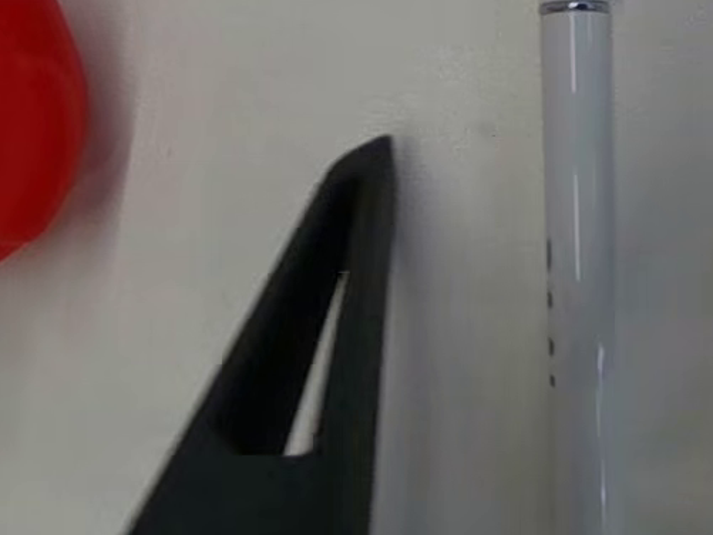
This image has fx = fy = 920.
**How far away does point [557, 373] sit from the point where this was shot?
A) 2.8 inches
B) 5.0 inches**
B

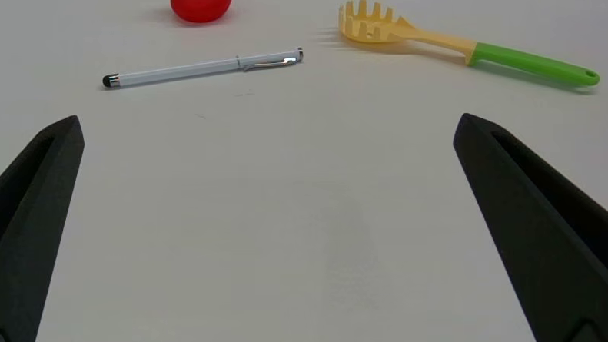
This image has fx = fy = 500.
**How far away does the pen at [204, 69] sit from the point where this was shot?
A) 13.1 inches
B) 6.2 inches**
A

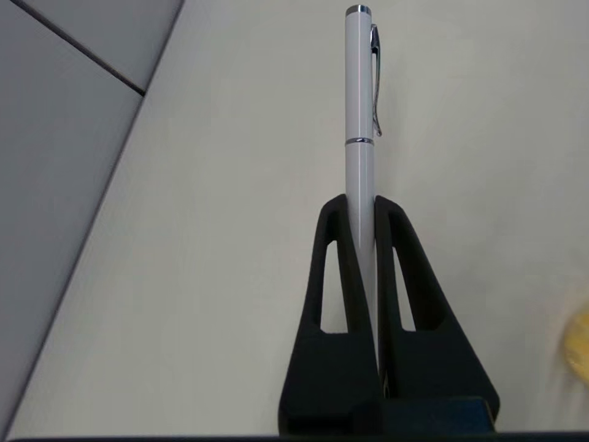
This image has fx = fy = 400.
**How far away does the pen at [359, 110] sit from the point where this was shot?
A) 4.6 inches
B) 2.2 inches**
A

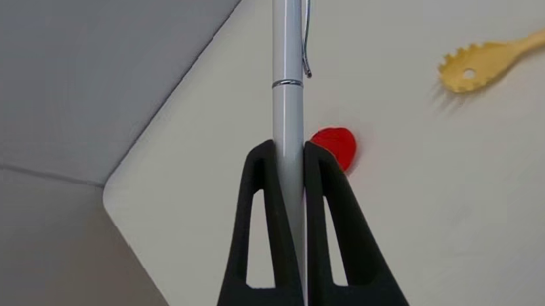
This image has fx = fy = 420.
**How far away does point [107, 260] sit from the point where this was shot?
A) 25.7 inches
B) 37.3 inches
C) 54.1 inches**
A

